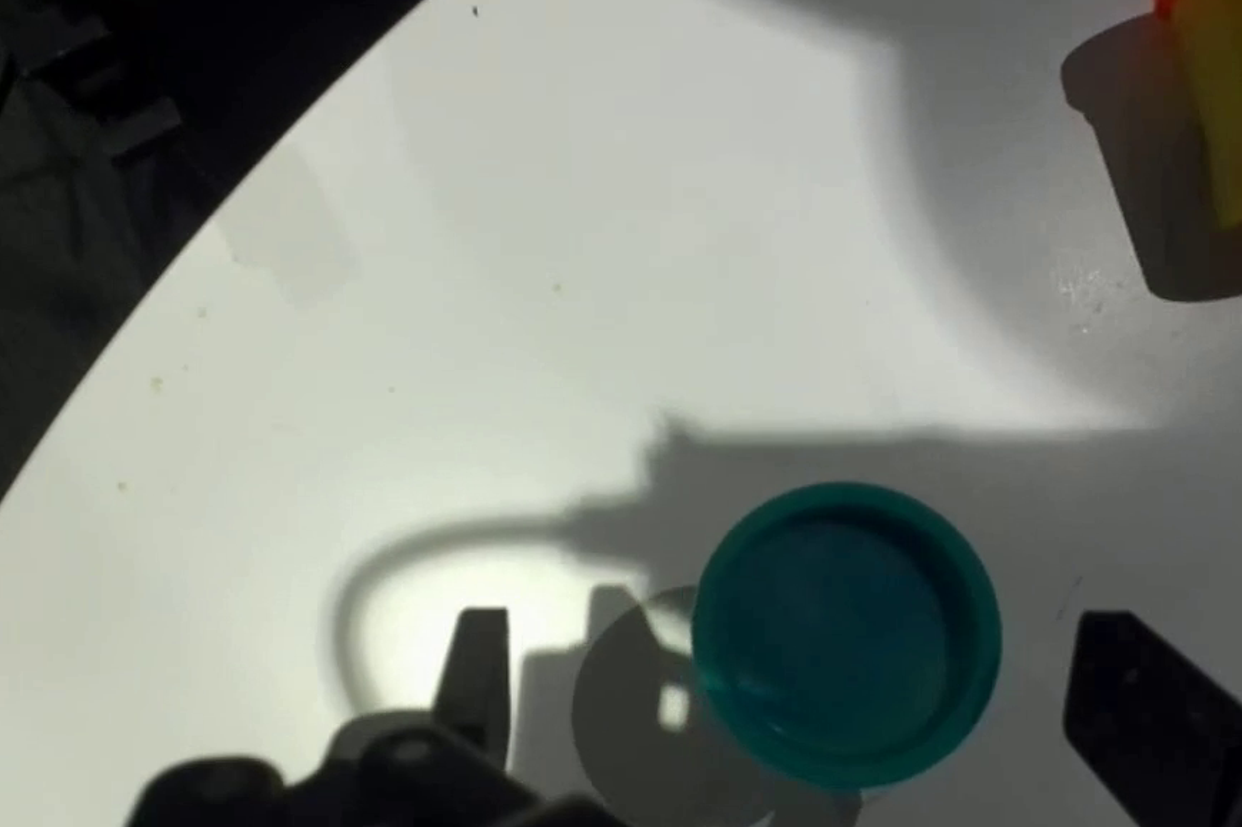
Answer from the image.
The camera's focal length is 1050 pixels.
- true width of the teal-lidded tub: 5.2 cm
